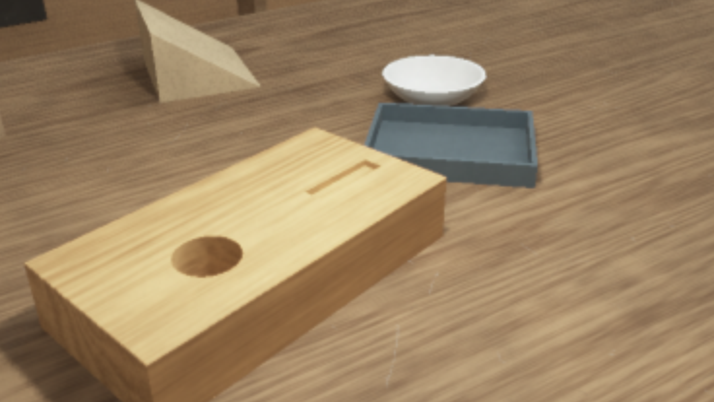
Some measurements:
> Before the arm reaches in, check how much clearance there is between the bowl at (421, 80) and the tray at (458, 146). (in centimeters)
1
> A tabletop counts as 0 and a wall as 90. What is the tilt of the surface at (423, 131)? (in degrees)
2
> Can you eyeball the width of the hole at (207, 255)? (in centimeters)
3
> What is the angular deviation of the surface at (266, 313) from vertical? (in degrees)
0
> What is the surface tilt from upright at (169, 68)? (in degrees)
0
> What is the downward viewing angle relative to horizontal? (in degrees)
31
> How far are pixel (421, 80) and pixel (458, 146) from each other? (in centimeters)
12
